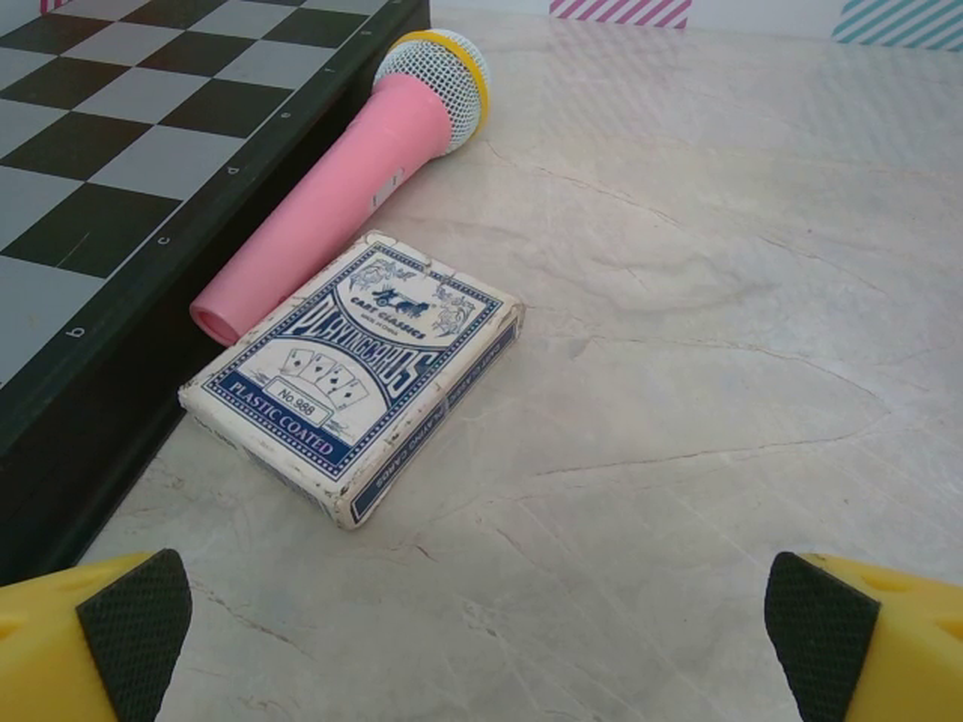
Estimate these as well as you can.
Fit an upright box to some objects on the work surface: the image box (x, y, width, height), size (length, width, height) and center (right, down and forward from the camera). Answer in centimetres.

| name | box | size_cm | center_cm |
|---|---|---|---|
| playing card box | [179, 232, 345, 296] | [8.9, 6.6, 2.0] | [-3.7, 0.3, 18.9] |

